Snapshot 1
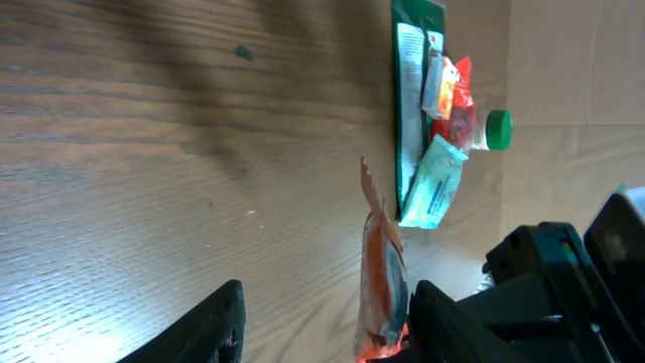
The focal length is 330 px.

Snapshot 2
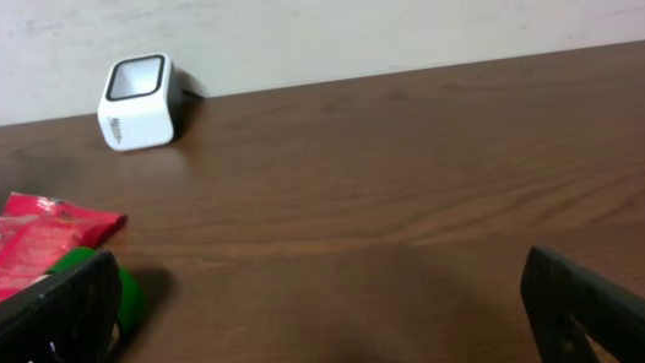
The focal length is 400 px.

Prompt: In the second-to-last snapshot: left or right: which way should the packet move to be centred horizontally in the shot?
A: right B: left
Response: B

